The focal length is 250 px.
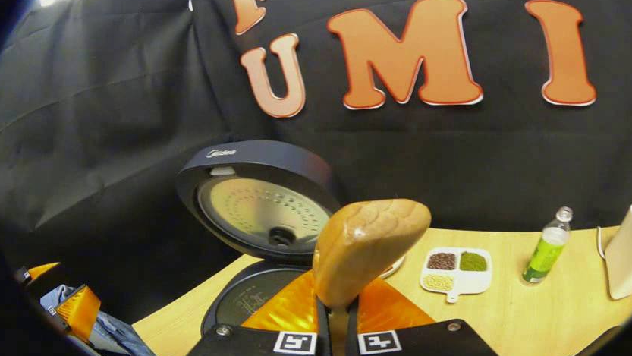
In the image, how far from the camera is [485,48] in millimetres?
357

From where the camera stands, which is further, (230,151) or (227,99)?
(227,99)

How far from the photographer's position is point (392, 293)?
0.347 feet

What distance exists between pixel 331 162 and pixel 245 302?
538mm

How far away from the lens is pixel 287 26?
0.588 meters

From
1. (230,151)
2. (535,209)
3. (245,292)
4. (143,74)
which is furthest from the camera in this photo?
(143,74)

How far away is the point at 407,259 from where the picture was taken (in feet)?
1.727

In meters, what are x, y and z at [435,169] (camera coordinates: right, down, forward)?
(0.311, -0.020, 0.578)

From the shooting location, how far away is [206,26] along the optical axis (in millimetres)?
688

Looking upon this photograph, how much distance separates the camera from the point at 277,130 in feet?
2.738

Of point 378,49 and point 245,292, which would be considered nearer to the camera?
point 245,292

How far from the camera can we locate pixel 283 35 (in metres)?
0.613

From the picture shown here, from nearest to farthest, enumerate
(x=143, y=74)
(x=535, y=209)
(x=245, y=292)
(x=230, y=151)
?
(x=230, y=151) < (x=245, y=292) < (x=535, y=209) < (x=143, y=74)

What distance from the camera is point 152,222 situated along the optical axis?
0.815 meters

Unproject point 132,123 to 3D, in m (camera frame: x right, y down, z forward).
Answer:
(-0.721, -0.215, 0.722)

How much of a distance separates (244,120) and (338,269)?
90.8 centimetres

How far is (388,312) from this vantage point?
0.298ft

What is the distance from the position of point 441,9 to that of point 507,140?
1.246 ft

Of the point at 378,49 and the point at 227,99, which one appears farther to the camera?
the point at 227,99

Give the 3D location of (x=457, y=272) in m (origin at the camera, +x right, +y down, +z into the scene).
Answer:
(0.292, 0.239, 0.419)

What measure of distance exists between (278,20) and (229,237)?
27.09 inches

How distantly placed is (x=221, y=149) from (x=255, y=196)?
0.243ft

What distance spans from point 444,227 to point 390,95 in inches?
17.86
